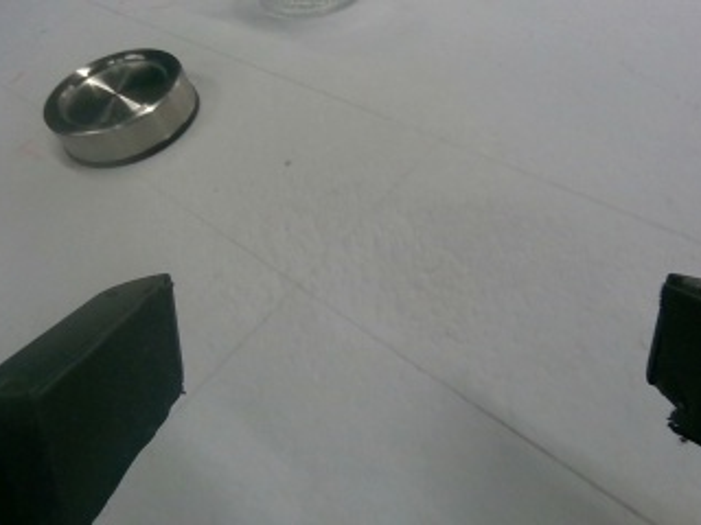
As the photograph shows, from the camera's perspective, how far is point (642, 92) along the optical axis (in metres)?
0.21

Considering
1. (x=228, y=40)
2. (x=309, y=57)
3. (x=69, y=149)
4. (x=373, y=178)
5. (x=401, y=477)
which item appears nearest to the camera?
(x=401, y=477)

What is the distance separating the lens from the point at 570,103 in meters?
0.21

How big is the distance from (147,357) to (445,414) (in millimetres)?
95

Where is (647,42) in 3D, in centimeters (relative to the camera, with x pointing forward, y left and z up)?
(22.8, -14.7, 10.9)

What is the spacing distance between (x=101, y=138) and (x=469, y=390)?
0.20m

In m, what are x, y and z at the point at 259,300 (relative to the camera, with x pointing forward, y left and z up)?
(0.178, 0.033, -0.014)

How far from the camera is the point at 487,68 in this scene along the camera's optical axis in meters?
0.24

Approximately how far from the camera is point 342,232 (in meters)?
0.19

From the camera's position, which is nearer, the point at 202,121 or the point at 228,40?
the point at 202,121

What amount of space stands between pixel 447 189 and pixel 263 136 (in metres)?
0.10

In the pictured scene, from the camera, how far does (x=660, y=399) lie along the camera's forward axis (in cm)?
13.5

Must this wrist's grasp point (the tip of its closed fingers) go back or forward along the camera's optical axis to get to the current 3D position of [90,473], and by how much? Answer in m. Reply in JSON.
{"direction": "back", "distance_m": 0.048}

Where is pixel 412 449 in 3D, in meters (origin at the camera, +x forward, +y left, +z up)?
(0.139, -0.018, -0.055)

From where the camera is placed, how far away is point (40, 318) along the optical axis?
0.625 feet

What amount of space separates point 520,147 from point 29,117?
0.882ft

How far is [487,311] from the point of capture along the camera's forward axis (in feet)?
0.53

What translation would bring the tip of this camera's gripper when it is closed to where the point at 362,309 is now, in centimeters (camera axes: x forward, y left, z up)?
(5.7, 0.9, -1.0)

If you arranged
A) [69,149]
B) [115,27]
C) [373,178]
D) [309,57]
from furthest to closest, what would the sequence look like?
[115,27] > [309,57] > [69,149] > [373,178]

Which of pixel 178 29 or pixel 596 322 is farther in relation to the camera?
pixel 178 29

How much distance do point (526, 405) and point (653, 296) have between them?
5.9 centimetres

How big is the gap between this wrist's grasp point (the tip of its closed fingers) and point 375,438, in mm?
56

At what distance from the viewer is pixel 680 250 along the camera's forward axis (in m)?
0.16

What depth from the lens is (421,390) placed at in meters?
0.15

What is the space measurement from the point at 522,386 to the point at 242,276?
10.9cm

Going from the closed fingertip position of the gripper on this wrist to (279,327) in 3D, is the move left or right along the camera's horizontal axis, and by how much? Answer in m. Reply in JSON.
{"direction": "left", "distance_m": 0.038}

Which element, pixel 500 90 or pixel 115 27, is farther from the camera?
pixel 115 27
